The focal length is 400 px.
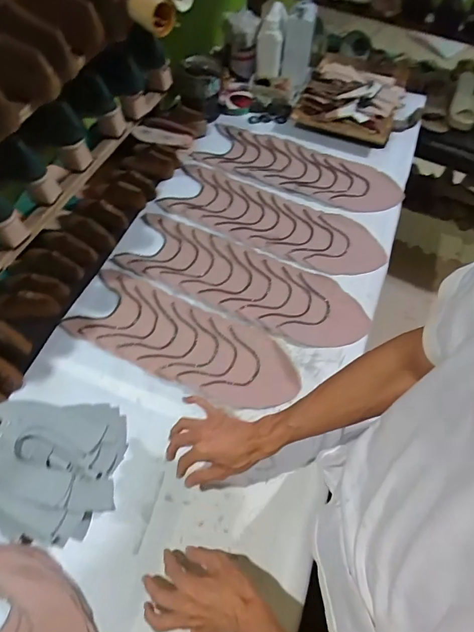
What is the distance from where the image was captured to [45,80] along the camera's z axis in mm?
635

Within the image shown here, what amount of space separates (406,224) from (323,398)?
1597mm

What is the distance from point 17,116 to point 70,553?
2.195 ft

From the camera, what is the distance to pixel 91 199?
36.84 inches

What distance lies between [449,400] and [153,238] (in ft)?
2.369

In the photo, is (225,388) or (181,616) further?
(225,388)

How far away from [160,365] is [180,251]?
26.8 centimetres

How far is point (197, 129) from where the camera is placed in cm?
106.6

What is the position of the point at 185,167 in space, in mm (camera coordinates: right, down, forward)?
(-132, -381, 1025)

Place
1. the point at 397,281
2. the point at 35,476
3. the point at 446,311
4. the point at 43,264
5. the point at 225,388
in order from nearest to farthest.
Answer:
the point at 446,311 → the point at 35,476 → the point at 225,388 → the point at 43,264 → the point at 397,281

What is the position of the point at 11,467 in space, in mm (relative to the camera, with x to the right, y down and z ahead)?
(-334, 224, 592)

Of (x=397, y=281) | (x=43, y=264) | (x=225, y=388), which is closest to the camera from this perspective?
(x=225, y=388)

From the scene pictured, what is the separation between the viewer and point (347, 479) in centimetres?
48.1

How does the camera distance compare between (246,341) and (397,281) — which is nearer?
(246,341)

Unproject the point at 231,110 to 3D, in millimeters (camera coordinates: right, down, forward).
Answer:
(-16, -577, 1126)

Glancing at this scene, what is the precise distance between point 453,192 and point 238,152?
1018 mm

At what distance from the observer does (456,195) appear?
1567 mm

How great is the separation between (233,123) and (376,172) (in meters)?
0.416

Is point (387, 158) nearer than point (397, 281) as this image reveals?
Yes

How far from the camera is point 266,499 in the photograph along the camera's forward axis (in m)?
0.639

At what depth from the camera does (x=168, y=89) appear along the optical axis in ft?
3.297

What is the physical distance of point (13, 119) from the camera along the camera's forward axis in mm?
616

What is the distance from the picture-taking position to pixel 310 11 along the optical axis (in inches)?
42.93
